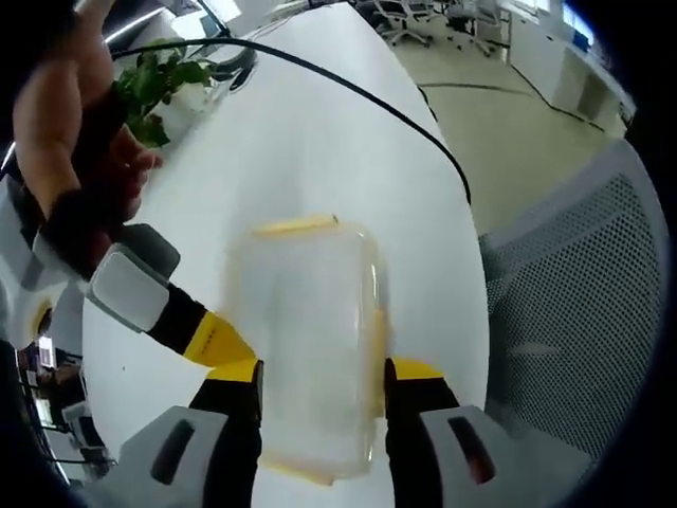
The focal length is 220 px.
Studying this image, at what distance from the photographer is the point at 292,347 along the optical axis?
0.649ft

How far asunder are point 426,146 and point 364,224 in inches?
4.88

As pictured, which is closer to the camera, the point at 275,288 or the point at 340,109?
the point at 275,288

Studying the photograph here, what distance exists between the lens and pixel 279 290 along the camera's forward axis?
0.718 ft

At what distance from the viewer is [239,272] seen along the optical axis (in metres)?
0.239

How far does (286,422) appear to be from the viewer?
175 millimetres

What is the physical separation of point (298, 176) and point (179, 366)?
0.999 ft

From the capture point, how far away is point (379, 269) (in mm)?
198

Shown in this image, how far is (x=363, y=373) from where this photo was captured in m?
0.174

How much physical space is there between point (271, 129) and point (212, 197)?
0.459 ft

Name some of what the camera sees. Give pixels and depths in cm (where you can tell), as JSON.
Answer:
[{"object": "green plant", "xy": [153, 85]}, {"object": "clear plastic food container", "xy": [307, 339]}, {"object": "yellow latch", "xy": [292, 224], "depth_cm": 23.5}, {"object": "black cable", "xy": [352, 87]}, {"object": "grey mesh chair", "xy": [571, 318]}, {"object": "white table", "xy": [317, 148], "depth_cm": 26.1}]

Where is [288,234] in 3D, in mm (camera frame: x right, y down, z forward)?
(-47, -23, 235)

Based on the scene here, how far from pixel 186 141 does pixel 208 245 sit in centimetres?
35.6

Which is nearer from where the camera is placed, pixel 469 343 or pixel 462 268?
pixel 469 343

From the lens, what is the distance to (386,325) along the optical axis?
7.13 inches

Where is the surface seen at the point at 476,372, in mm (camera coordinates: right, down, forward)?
(124, 100, 145)

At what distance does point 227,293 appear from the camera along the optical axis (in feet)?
0.776

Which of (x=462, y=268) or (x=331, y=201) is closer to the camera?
(x=462, y=268)
